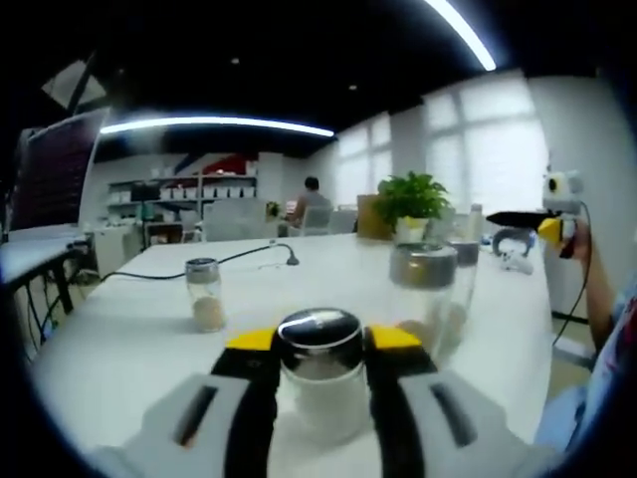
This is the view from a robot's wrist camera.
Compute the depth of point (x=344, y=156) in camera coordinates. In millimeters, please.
Around 4206 millimeters.
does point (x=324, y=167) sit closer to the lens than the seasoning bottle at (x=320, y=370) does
no
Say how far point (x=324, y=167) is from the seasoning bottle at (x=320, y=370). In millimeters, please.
5188 millimeters or so.
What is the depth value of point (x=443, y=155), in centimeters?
The depth is 226.2 centimeters.
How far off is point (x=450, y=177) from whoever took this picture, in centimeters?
Estimated at 221.4 centimeters.
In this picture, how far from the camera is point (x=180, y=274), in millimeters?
Somewhere near 405 millimeters.
